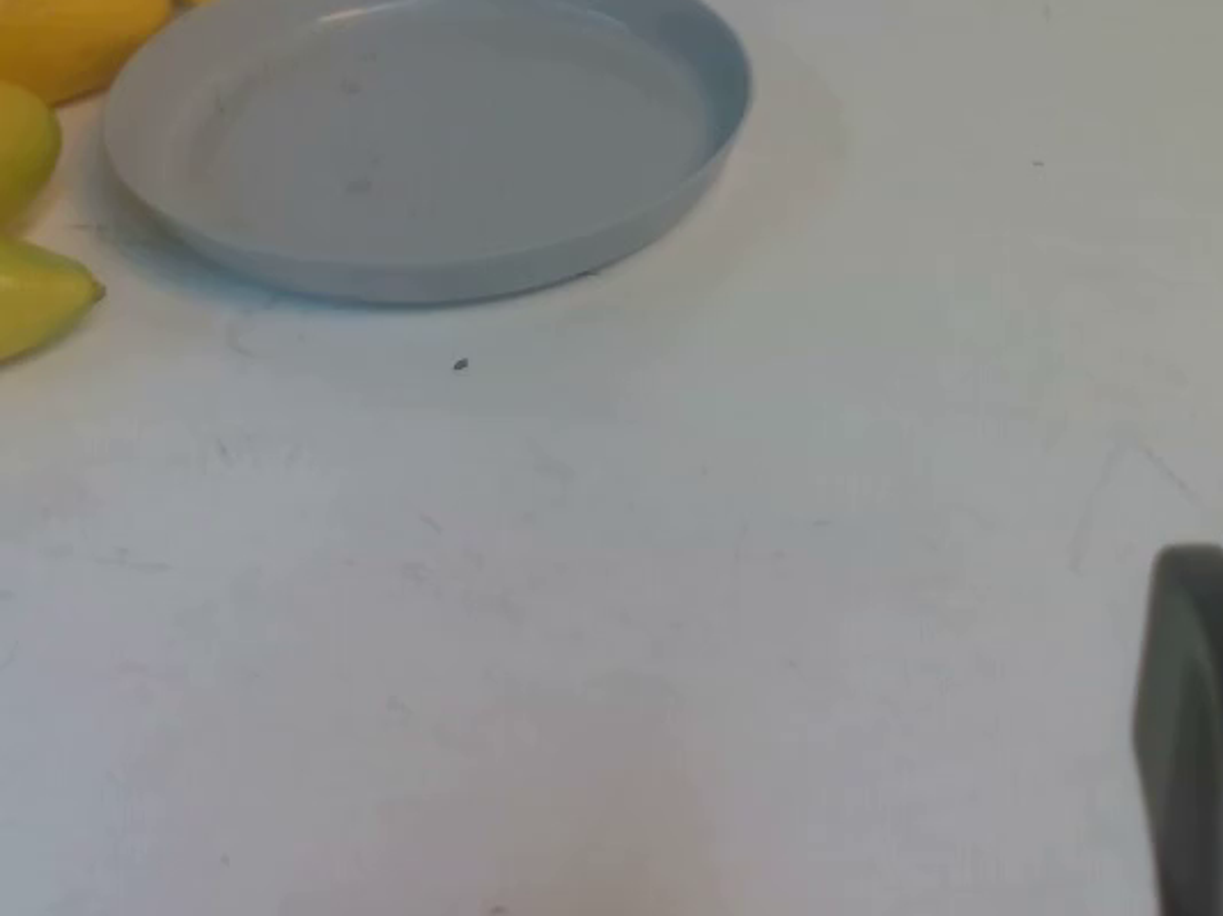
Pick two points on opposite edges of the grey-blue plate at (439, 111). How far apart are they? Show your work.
Real size: about 18.8 cm
Edges: (99, 126), (742, 126)
Size in pixels = 742 - 99 = 643 px
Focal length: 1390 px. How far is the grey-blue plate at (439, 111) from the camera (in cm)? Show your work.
Depth = focal length * real size / size in pixels = 1390 * 18.8 / 643 = 40.6 cm
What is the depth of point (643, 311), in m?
0.38
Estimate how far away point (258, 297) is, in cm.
38.1
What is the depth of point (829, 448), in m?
0.34
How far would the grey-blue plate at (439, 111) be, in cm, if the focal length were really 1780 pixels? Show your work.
Depth = focal length * real size / size in pixels = 1780 * 18.8 / 643 = 52.0 cm
